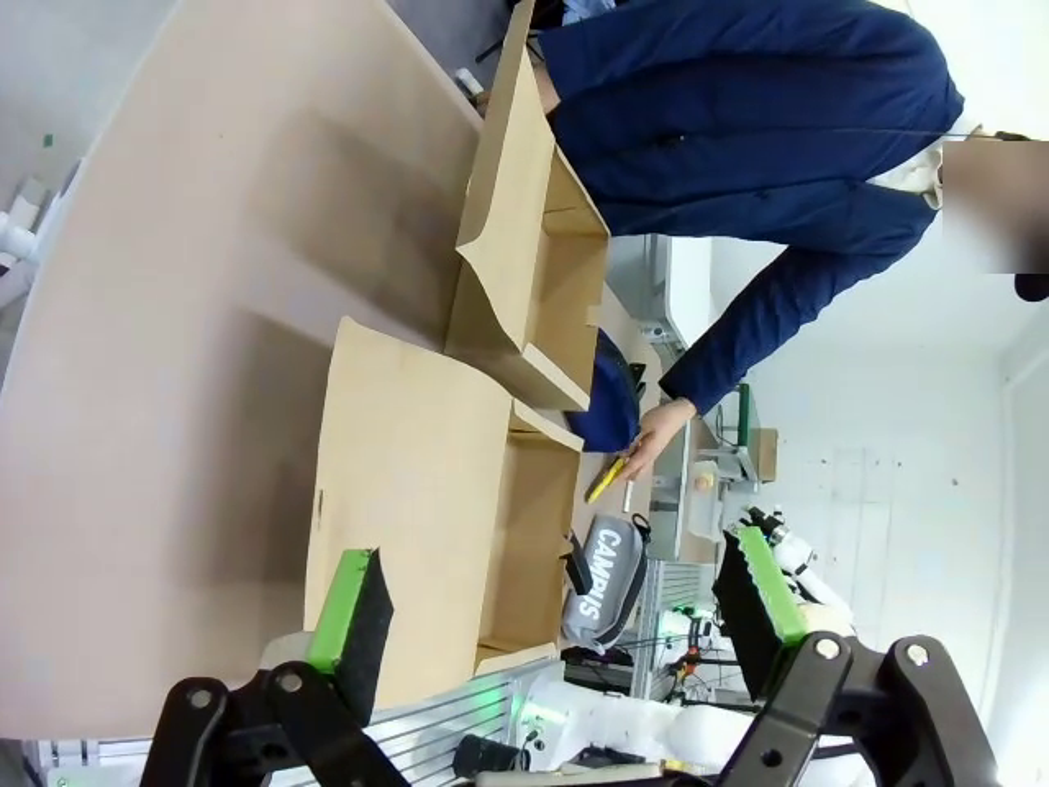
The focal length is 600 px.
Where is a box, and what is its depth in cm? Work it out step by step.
Position in the image: (446, 476)
Edges: (420, 699), (460, 363)
Span in the image = sqrt((460 - 420)^2 + (699 - 363)^2) = 338 px
Actual span ≈ 24.6 cm
Distance from the camera = focal length * actual span / span in the image = 600 * 24.6 / 338 = 43.7 cm
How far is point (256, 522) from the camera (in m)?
0.371
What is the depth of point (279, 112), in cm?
36.7
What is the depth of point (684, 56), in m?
0.626
